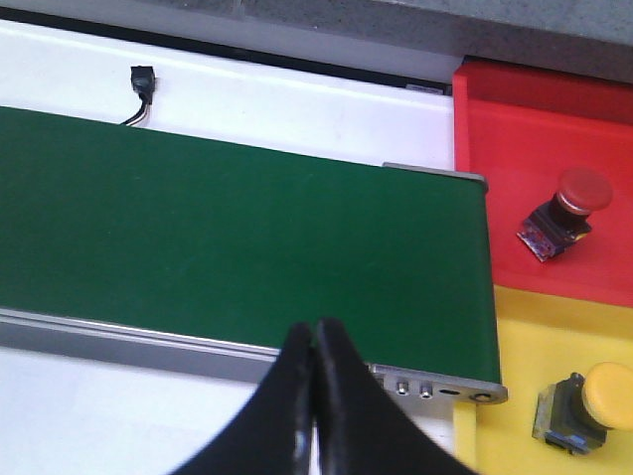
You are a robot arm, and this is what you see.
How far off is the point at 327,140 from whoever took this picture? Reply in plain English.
The distance from the camera to the point at 327,140 is 460 mm.
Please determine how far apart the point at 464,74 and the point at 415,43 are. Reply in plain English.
The point at 464,74 and the point at 415,43 sit about 61 mm from each other.
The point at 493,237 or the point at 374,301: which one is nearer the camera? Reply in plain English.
Out of the point at 493,237 and the point at 374,301, closest to the camera is the point at 374,301.
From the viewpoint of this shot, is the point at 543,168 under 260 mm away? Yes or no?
no
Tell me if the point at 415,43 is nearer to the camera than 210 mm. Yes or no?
no
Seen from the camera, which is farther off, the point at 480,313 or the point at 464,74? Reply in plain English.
Between the point at 480,313 and the point at 464,74, the object deeper in the scene is the point at 464,74.
